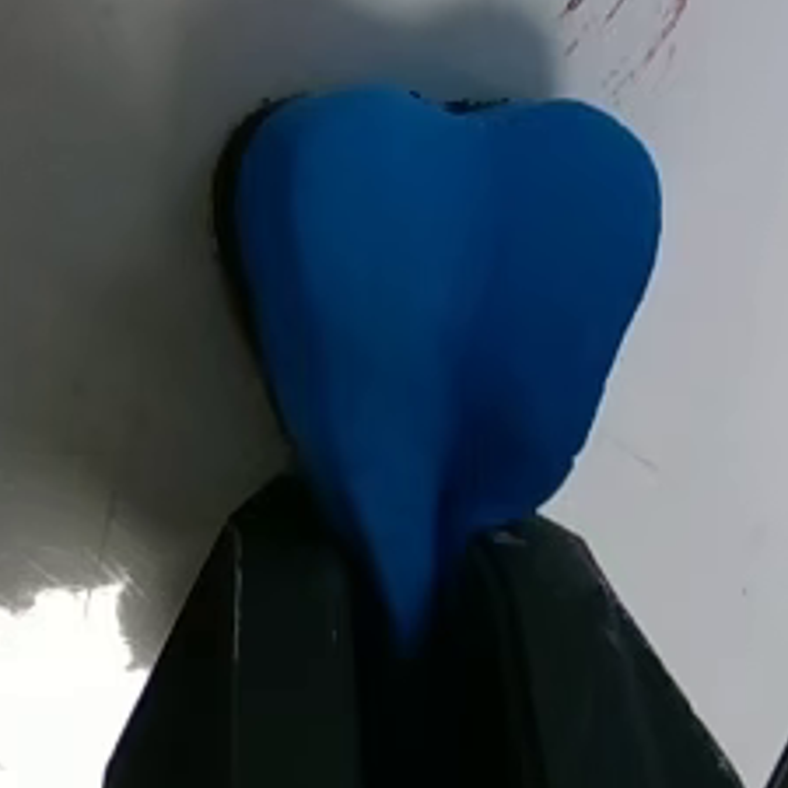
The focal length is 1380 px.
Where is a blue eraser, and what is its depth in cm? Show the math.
Position in the image: (443, 313)
Edge pixels: (270, 395), (634, 304)
Span in pixels = sqrt((634 - 270)^2 + (395 - 304)^2) = 375 px
Real span: about 3.2 cm
Depth = focal length * real span / span in pixels = 1380 * 3.2 / 375 = 11.8 cm
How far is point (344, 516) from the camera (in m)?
0.107
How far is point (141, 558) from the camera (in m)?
0.134
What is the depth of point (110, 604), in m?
0.135
